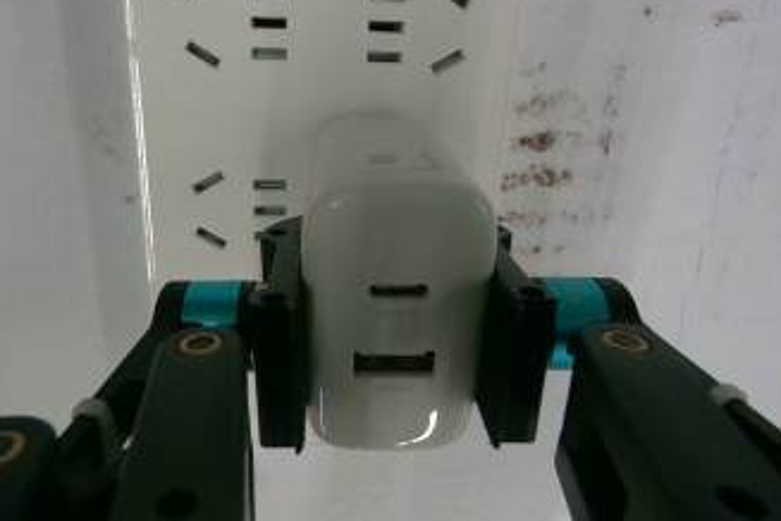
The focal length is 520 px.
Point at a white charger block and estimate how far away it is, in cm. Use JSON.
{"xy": [400, 223], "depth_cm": 7.9}
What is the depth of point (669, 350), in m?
0.069
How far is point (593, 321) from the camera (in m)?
0.082
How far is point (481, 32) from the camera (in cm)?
11.3
